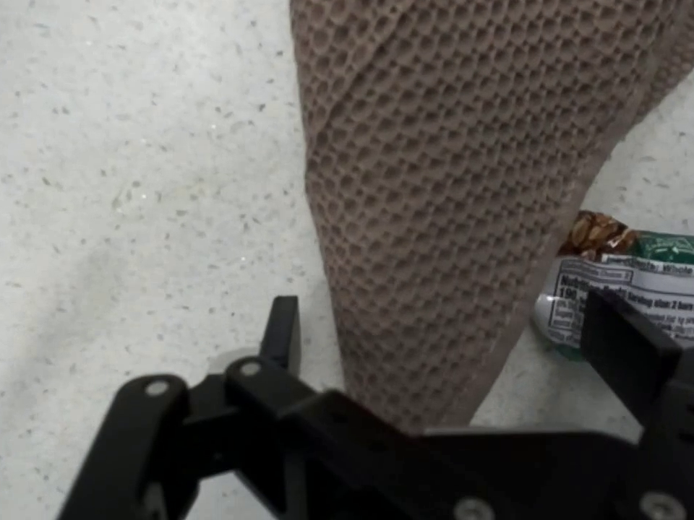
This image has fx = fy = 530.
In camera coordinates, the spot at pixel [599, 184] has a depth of 16.7 centimetres.
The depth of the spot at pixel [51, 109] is 16.7 centimetres.
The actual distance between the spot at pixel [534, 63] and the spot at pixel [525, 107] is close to 1.1 centimetres.
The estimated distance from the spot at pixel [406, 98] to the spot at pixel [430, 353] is 7.0 centimetres.
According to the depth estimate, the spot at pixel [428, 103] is 13.7 centimetres from the camera.
